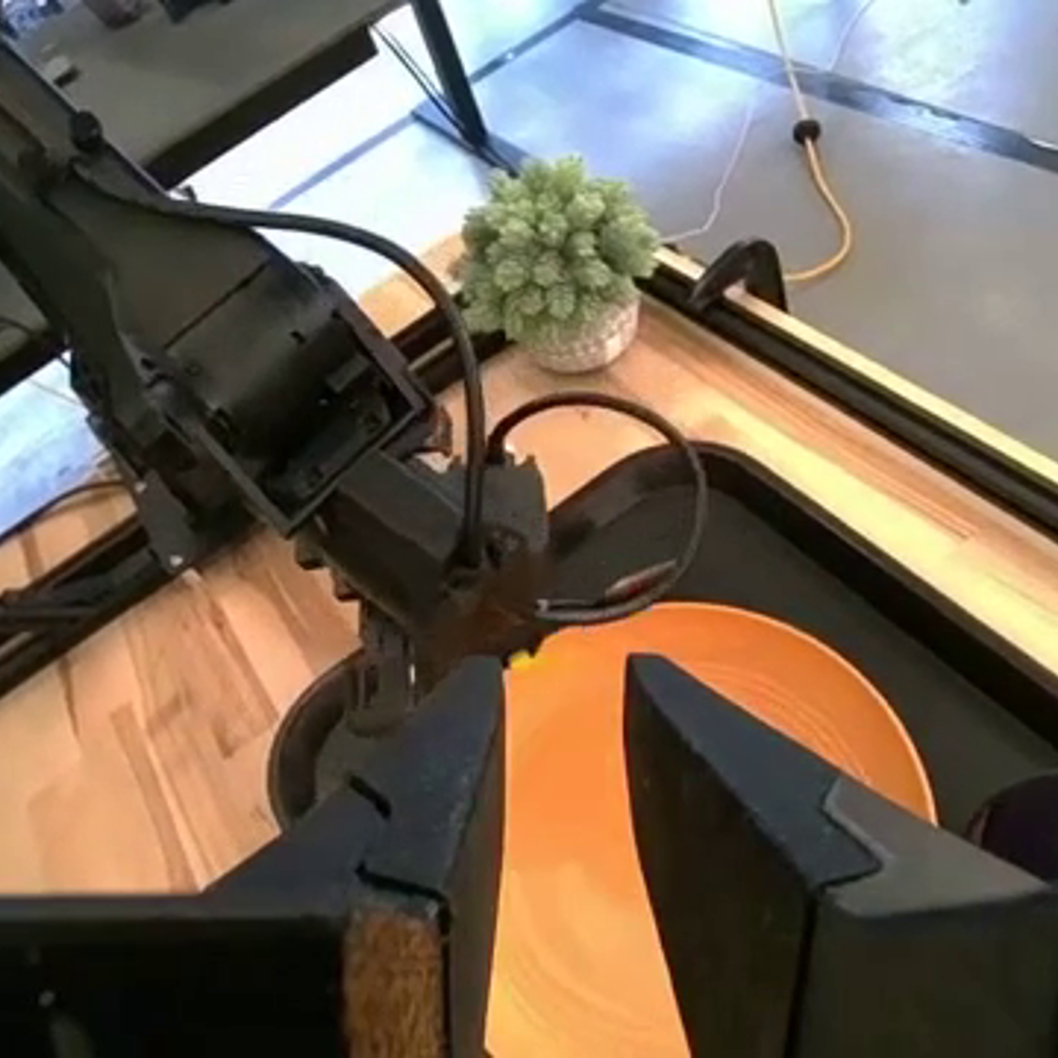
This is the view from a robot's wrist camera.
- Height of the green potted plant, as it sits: 13.0 cm
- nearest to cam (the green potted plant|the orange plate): the orange plate
